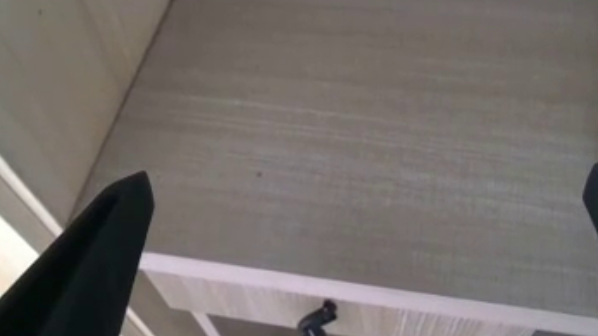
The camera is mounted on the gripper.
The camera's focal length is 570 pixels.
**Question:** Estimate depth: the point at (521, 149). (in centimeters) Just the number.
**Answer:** 38.6

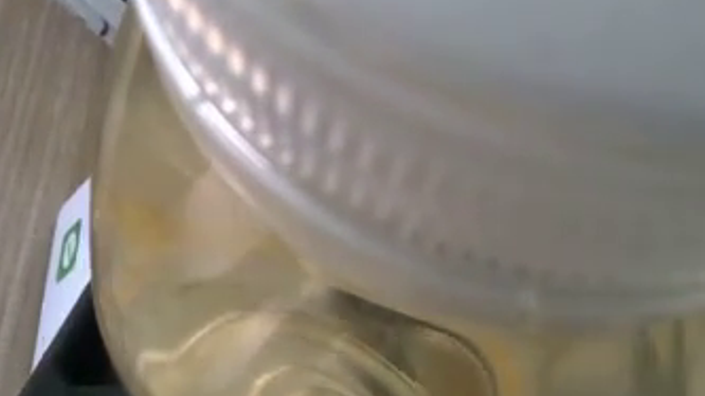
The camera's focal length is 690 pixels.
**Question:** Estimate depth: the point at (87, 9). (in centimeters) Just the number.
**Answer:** 25.4

